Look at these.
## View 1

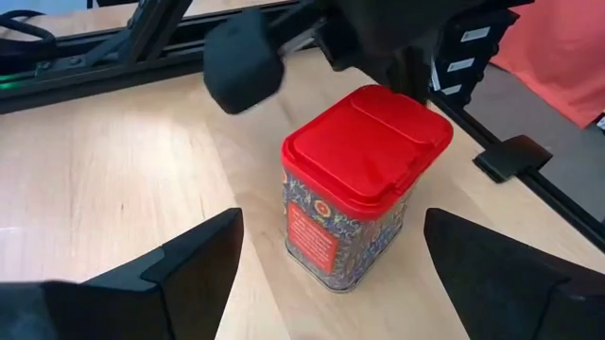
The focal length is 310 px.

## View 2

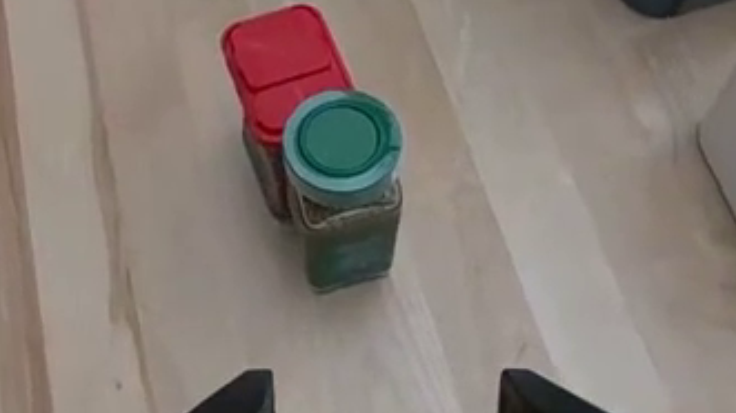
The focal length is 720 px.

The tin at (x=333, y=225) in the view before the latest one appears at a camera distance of 11.4 centimeters.
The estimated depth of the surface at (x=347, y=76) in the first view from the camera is 28.9 centimeters.
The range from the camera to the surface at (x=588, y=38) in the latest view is 43.0 centimeters.
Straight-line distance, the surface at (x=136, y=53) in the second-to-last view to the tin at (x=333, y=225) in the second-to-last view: 23.5 centimeters.
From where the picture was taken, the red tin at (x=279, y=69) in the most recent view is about 31.4 centimeters away.
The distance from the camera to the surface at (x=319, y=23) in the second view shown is 32.7 centimeters.
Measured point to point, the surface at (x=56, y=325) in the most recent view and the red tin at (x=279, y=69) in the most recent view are 16.7 centimeters apart.
